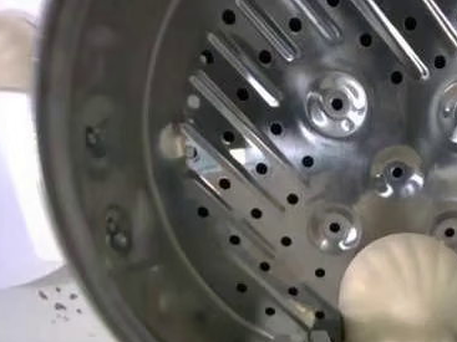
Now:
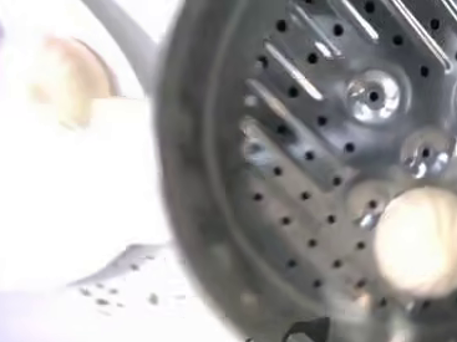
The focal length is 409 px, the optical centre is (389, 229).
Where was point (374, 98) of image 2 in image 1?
[337, 107]
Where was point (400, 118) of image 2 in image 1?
[367, 131]
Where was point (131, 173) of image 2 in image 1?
hidden
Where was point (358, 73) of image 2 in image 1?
[318, 77]
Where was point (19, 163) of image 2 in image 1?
out of view
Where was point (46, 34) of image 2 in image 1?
out of view
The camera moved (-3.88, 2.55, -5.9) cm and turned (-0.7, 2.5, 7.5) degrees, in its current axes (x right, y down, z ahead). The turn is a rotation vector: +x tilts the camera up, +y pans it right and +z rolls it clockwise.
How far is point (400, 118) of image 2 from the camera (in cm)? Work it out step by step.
Match in image 1: (367, 131)
Lens distortion: small
Corrected for the turn = (367, 131) rotated by (0.7, -2.5, -7.5) degrees = (336, 130)
Disparity in x = 336 − 400 = -64 px
Pixels from centre = 336 − 389 = -53 px
Depth = (focal length × move right − pixels from centre × move ahead) / disparity = (409 × (-3.88) − (-53) × (-5.9)) / (-64) = (-1586.92 − 312.7) / (-64) = -1899.62 / (-64) = 29.7 cm
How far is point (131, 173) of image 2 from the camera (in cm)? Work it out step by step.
Match in image 1: hidden, so can't triangulate
Estimated depth ≈ 40.8 cm
